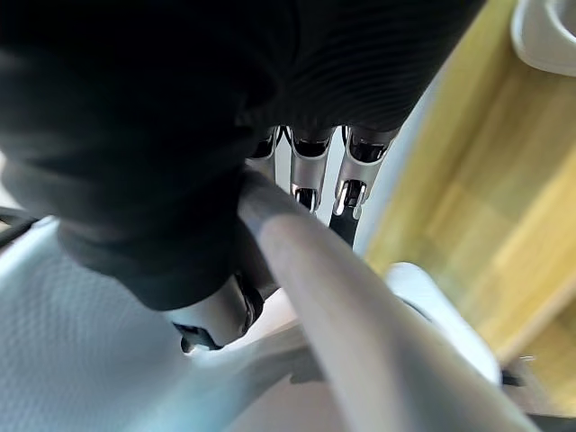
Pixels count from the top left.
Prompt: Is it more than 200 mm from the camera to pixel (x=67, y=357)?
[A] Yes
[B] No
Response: B

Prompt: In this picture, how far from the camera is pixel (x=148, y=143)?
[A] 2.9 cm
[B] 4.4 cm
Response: B

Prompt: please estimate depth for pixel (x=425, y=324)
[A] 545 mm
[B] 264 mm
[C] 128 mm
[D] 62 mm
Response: D

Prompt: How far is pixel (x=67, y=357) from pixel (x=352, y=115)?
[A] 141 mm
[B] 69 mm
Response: A

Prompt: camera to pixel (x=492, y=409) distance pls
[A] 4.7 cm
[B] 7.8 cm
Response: A

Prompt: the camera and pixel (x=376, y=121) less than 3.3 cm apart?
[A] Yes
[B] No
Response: B

